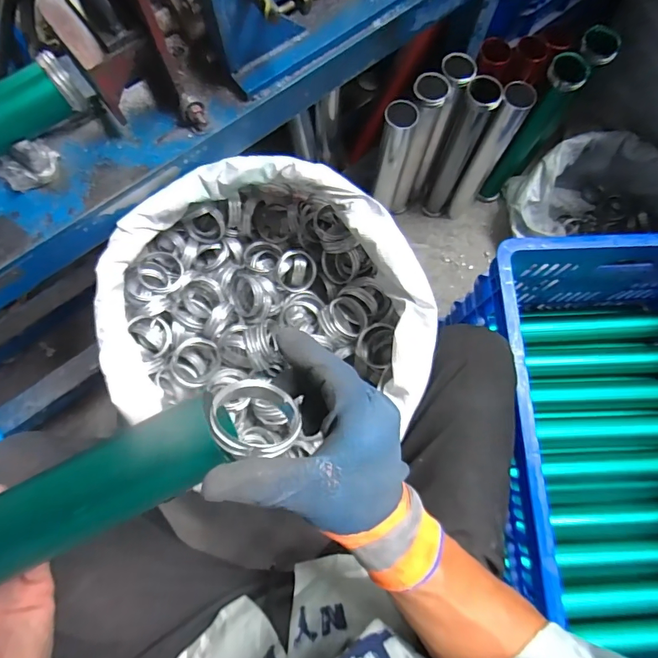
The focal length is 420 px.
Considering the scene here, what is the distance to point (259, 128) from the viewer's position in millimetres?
528

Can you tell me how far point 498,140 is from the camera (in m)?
0.753

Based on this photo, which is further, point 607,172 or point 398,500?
point 607,172

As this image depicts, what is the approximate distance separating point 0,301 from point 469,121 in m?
0.739

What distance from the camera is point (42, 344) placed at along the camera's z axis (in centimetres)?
91.7

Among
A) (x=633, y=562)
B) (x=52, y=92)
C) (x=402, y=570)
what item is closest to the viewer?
(x=402, y=570)

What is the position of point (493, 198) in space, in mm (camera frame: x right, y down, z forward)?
(389, -309, 995)

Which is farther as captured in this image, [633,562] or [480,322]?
[633,562]

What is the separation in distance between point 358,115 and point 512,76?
13.07 inches

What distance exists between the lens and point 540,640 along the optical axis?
0.297m

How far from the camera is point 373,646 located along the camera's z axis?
11.56 inches

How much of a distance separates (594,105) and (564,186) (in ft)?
0.583

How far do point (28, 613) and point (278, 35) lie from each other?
1.916ft

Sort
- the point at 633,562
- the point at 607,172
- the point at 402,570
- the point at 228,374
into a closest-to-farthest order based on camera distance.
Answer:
the point at 402,570, the point at 228,374, the point at 633,562, the point at 607,172

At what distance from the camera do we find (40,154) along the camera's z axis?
441mm

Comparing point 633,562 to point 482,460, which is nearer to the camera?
point 482,460

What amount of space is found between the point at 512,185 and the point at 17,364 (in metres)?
1.172

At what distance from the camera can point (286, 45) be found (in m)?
0.495

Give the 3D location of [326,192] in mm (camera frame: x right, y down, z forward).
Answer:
(-3, -160, 495)

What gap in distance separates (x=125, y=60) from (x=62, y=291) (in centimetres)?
53.0

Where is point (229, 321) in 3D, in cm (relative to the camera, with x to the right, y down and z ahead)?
(-14.1, -1.1, 59.4)

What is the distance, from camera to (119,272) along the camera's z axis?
19.12 inches

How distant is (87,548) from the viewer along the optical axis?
1.366 feet
